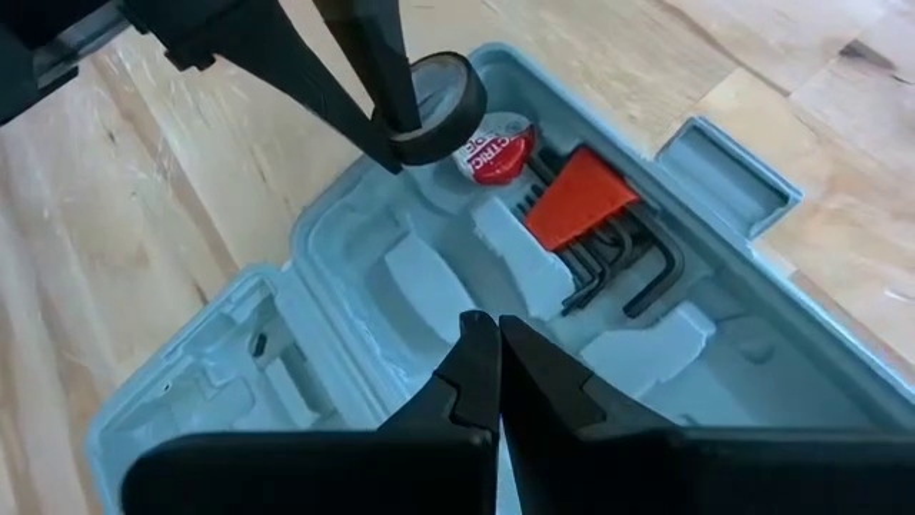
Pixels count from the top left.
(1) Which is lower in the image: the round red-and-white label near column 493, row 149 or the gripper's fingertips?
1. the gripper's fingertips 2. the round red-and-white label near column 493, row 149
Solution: 1.
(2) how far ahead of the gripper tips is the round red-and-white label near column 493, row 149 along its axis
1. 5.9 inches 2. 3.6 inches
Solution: 2.
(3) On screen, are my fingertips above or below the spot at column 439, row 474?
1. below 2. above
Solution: 2.
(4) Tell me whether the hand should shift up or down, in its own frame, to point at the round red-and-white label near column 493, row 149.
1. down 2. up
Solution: 2.
